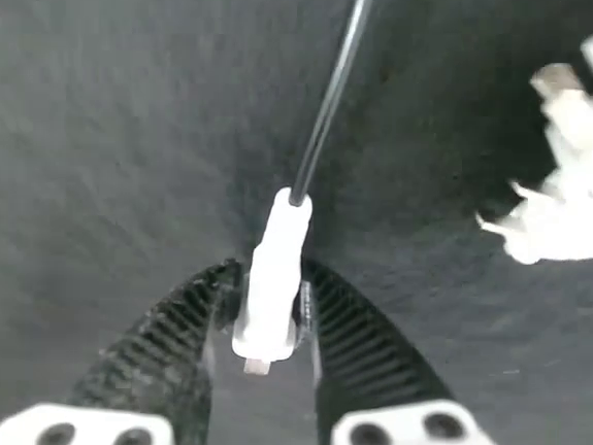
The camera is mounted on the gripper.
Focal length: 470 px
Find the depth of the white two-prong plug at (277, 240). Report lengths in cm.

It's about 11.6 cm away.

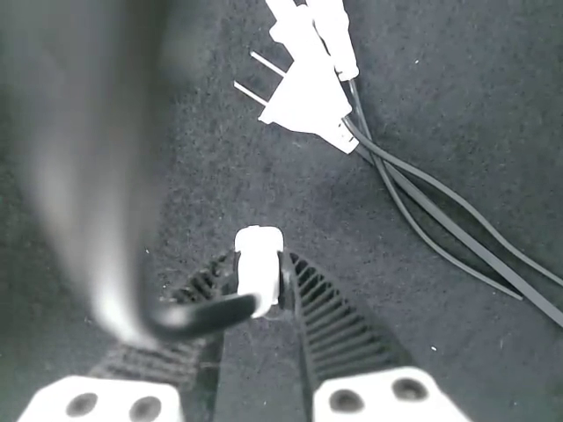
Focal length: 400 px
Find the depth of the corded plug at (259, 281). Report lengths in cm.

It's about 11.5 cm away.

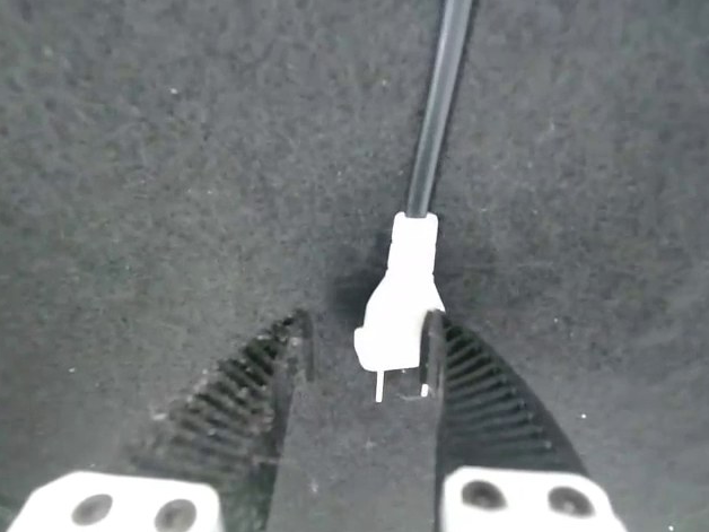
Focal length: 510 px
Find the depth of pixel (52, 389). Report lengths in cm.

It's about 15.1 cm away.

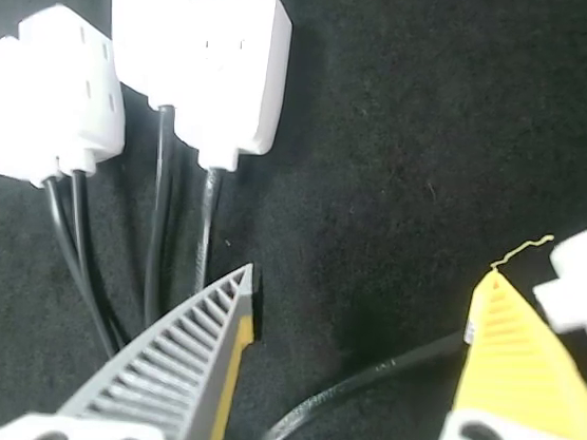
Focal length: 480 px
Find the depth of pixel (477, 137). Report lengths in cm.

It's about 14.1 cm away.

